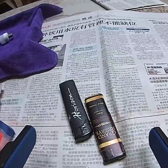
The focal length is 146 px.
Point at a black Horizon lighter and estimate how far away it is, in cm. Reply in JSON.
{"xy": [75, 110], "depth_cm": 15.9}
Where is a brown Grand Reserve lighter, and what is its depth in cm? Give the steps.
Location: (105, 126)
Edge pixels: (93, 132), (115, 125)
Span in pixels = √((115 - 93)² + (132 - 125)²) = 23 px
Actual span ≈ 2.3 cm
Depth = focal length · actual span / span in pixels = 146 · 2.3 / 23 = 14.6 cm
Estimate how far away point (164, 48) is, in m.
0.223
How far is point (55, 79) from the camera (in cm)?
20.8
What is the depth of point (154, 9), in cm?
32.6
